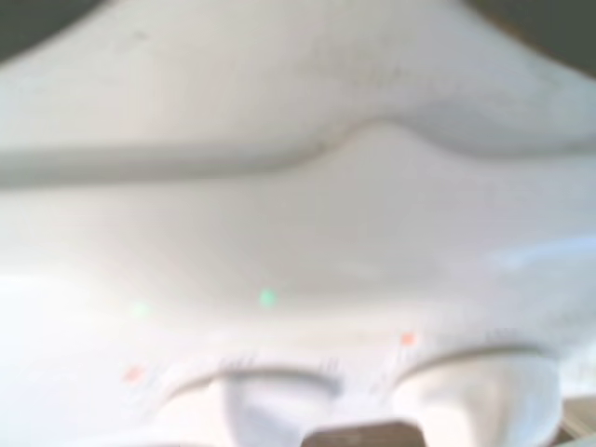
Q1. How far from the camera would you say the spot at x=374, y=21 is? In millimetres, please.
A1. 128

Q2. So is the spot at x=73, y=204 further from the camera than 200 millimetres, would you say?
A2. no

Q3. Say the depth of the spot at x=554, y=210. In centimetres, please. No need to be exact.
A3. 12

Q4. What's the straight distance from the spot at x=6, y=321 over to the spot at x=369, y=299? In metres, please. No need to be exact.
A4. 0.08

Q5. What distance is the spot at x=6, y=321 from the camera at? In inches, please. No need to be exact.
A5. 5

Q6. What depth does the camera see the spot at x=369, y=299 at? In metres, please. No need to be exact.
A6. 0.13

